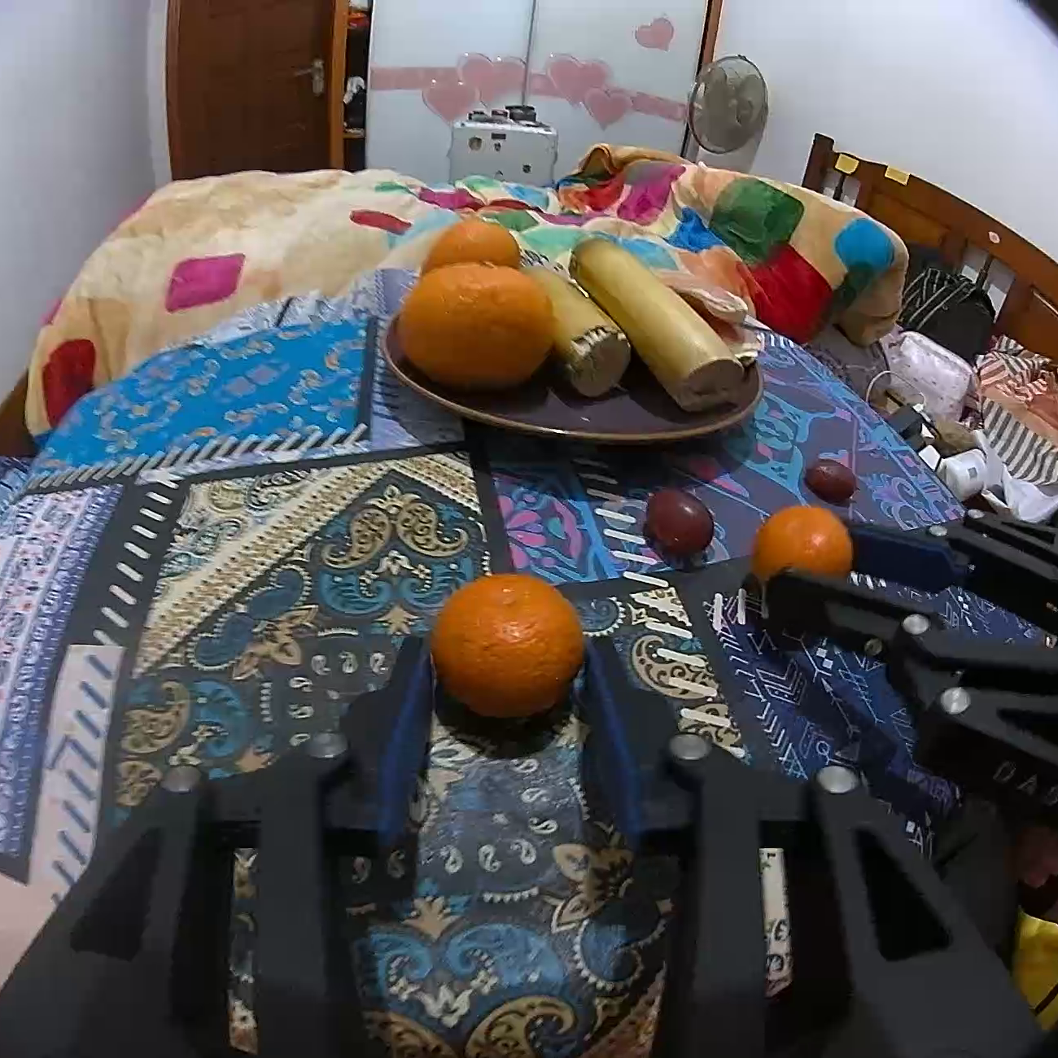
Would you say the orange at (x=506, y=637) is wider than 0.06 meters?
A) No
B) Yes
A)
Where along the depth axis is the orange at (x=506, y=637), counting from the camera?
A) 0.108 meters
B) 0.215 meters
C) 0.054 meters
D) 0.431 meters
A)
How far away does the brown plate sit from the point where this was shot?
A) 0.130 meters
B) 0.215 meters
B)
